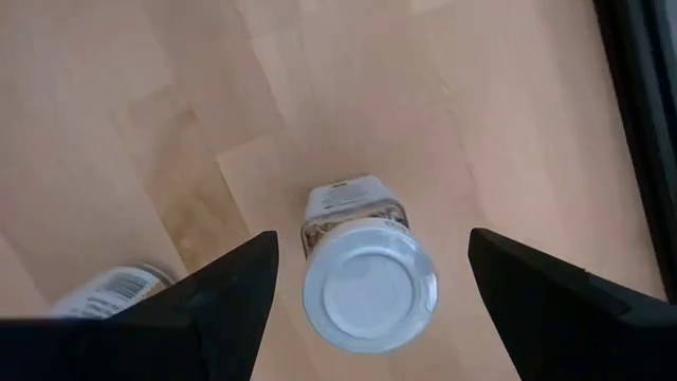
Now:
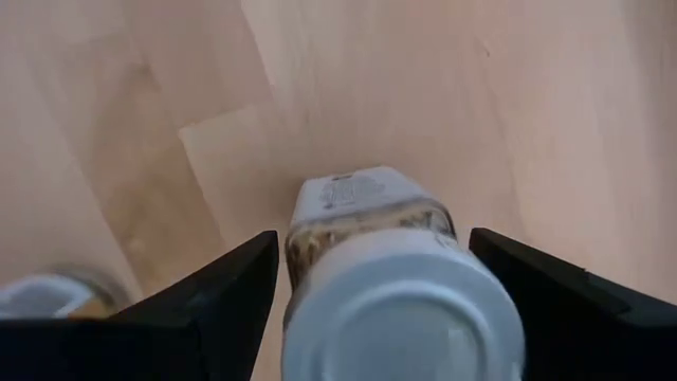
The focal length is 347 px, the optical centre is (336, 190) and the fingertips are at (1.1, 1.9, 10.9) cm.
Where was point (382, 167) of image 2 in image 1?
[368, 176]
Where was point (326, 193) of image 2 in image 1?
[327, 197]
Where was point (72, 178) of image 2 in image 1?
[137, 194]
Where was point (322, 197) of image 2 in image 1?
[324, 200]
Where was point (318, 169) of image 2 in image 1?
[322, 180]
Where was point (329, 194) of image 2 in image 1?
[329, 198]
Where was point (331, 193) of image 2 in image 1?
[330, 197]
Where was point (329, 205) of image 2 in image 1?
[328, 206]
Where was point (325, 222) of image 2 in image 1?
[325, 217]
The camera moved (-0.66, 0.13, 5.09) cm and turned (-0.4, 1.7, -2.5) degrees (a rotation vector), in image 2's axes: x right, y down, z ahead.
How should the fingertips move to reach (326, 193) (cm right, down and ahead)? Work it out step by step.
Same point in image 1: (327, 197)
Lens distortion: small
Without the rotation = (327, 197) rotated by (0.4, -1.7, 2.5) degrees = (316, 194)
Shift in x = 316 - 326 = -10 px
Pixels from centre = 316 - 336 = -20 px
Depth = (focal length × move right - pixels from centre × move ahead) / shift = (347 × (-0.66) - (-20) × 5.09) / (-10) = (-229.02 - (-101.8)) / (-10) = -127.22 / (-10) = 12.7 cm
Right of the camera = (x - centre x) × depth / focal length = (326 - 336) × 12.7 / 347 = -0.4 cm
Down from the camera = (y - centre y) × depth / focal length = (193 - 190) × 12.7 / 347 = 0.1 cm
Offset = (right, down, depth) - fingertips = (-0.4, 0.1, 12.7) - (1.1, 1.9, 10.9) = (-1.5, -1.8, 1.8) cm
Would closing now pinch that exact spot? no
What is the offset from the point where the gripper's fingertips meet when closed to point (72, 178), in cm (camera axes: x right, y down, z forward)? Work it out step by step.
Same point in image 1: (137, 194)
Lens distortion: small
Without the rotation = (137, 194) rotated by (0.4, -1.7, 2.5) degrees = (123, 183)
Shift in x = 123 - 72 = 51 px
Pixels from centre = 123 - 336 = -213 px
Depth = (focal length × move right - pixels from centre × move ahead) / shift = (347 × (-0.66) - (-213) × 5.09) / 51 = (-229.02 - (-1084.17)) / 51 = 855.15 / 51 = 16.8 cm
Right of the camera ≈ -13.0 cm
Down from the camera ≈ -0.6 cm
Offset = (right, down, depth) - fingertips = (-13.0, -0.6, 16.8) - (1.1, 1.9, 10.9) = (-14.1, -2.5, 5.9) cm
Would closing now pinch that exact spot? no
